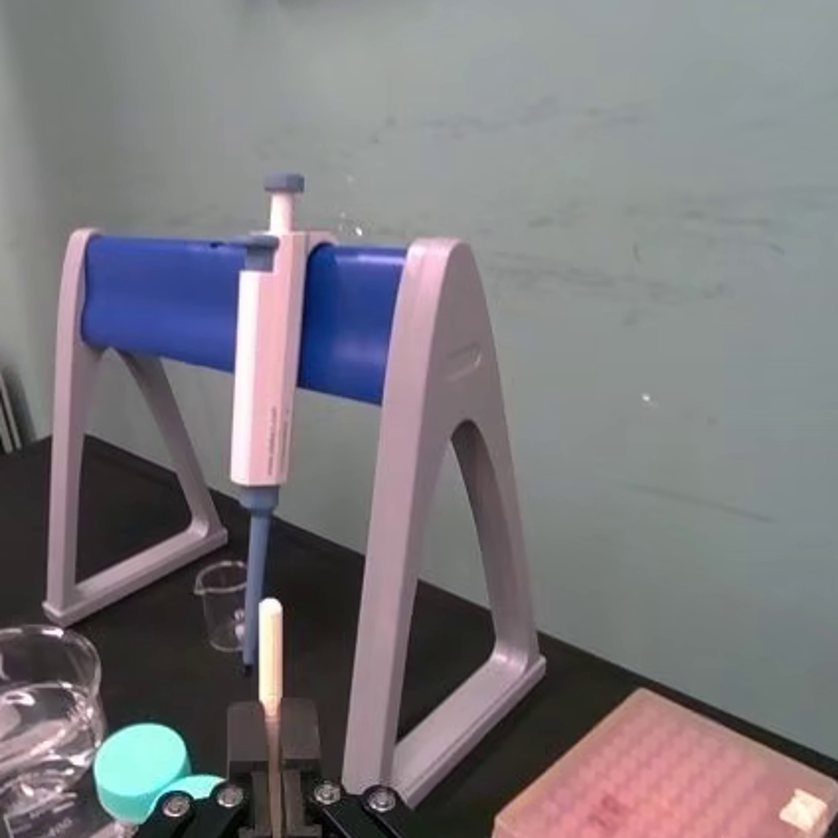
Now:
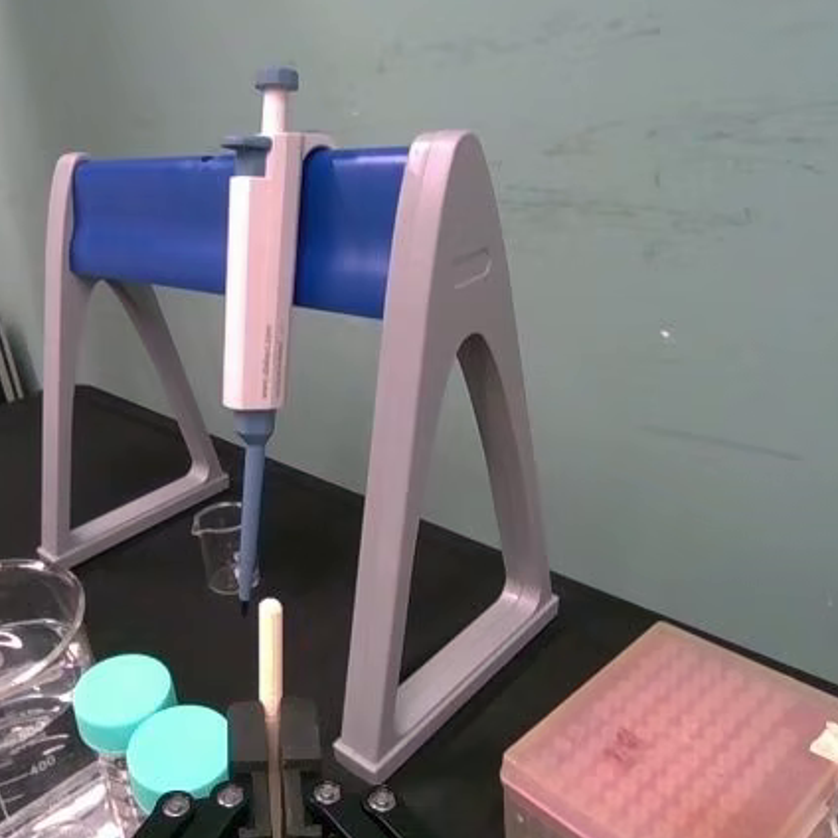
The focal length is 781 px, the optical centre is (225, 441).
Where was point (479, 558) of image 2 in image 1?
[470, 617]
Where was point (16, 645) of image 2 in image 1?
[30, 702]
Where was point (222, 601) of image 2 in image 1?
[225, 659]
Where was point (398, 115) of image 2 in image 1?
[393, 186]
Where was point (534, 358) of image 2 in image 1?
[522, 417]
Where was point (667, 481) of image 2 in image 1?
[650, 537]
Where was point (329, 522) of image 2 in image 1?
[329, 582]
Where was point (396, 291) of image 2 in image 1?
[394, 381]
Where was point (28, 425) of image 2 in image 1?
[30, 476]
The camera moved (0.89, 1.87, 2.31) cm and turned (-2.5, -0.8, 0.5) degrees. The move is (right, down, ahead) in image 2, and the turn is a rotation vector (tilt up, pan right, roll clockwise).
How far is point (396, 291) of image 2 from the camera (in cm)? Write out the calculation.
Match in image 1: (394, 381)
Lens distortion: small
Without the rotation = (394, 381) rotated by (2.5, 0.8, -0.5) degrees = (406, 345)
Disparity in y = 345 - 291 = 54 px
Pixels from centre = 345 - 441 = -96 px
Depth = (focal length · move down - pixels from centre · move ahead) / disparity = (781 · 1.87 - (-96) · 2.31) / 54 = (1460.47 - (-221.76)) / 54 = 1682.23 / 54 = 31.2 cm
